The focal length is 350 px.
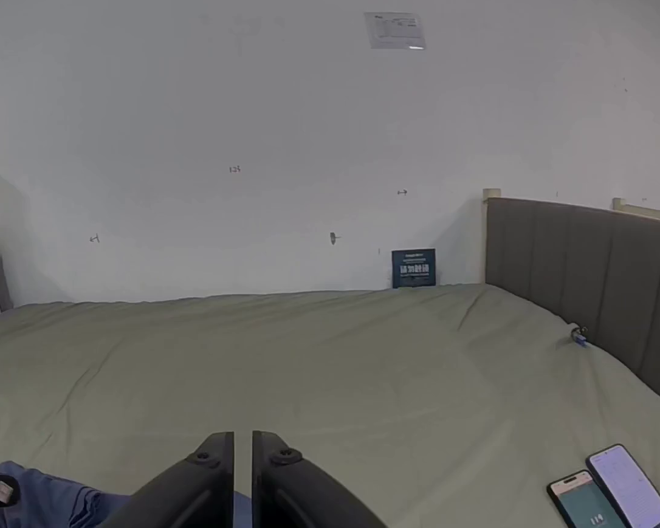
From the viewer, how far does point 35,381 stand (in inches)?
21.15

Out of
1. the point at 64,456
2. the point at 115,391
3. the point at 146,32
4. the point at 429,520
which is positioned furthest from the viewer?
the point at 146,32

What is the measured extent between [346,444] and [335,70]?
120.5cm

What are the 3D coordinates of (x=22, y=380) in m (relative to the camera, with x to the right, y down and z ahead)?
(-0.685, 0.262, 0.529)

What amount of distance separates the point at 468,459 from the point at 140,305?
3.659 ft

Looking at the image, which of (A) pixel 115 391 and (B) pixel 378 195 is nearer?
(A) pixel 115 391

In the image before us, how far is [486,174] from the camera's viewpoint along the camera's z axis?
1289mm

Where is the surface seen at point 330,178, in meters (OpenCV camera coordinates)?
(0.011, -0.311, 1.245)

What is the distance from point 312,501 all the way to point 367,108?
4.293 feet

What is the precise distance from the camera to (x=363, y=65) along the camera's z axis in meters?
1.174

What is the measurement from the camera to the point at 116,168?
45.48 inches

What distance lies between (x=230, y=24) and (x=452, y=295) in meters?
1.257

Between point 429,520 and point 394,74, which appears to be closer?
point 429,520

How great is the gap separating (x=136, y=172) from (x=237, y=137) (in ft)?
1.394

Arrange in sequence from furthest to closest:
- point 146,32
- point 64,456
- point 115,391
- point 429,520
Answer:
point 146,32 → point 115,391 → point 64,456 → point 429,520

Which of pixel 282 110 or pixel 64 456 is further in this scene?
pixel 282 110

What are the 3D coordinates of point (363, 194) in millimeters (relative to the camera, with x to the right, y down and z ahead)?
(127, -253, 1267)

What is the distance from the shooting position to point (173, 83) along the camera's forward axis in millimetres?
1117

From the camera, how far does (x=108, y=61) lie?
3.481 ft

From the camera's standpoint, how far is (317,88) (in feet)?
3.865

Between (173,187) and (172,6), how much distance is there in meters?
0.778

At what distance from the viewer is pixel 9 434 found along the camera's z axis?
0.358 m

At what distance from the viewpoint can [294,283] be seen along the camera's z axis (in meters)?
1.307
